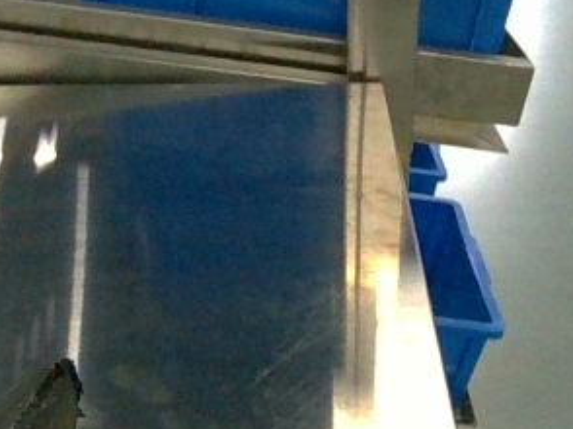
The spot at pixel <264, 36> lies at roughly 77.7 centimetres from the camera.
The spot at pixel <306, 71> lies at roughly 77.1 centimetres from the camera.
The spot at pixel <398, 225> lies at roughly 53.1 centimetres from the camera.
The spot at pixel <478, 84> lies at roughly 80.9 centimetres from the camera.
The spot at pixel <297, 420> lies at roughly 37.7 centimetres from the camera.
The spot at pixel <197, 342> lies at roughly 42.8 centimetres from the camera.
